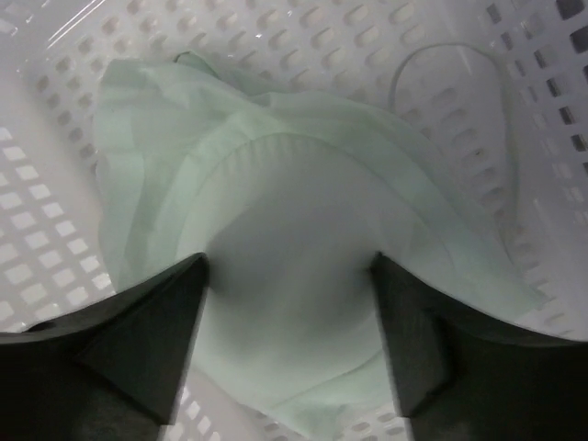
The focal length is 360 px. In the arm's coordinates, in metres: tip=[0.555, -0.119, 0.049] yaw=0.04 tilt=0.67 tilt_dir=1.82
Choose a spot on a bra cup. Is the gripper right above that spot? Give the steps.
Bra cup: at (276, 211)
Spot straight below the gripper: (288, 263)
Offset right in the picture ≈ -0.002 m
Offset up in the picture ≈ 0.023 m
Picture right, in the arm's axes = (cos(yaw), sin(yaw)) = (cos(0.04), sin(0.04)) = (0.999, 0.040)
Picture up, in the arm's axes = (-sin(yaw), cos(yaw)) = (-0.040, 0.999)
Move = offset right · picture right + offset up · picture up = -0.002 · (0.999, 0.040) + 0.023 · (-0.040, 0.999) = (-0.003, 0.023) m
Target = tip + move = (0.555, -0.119) + (-0.003, 0.023) = (0.552, -0.096) m
Length of the move = √((-0.003)² + 0.023²) = 0.023 m
Lined up (within 0.02 m)? 0.023 ≥ 0.02, so no
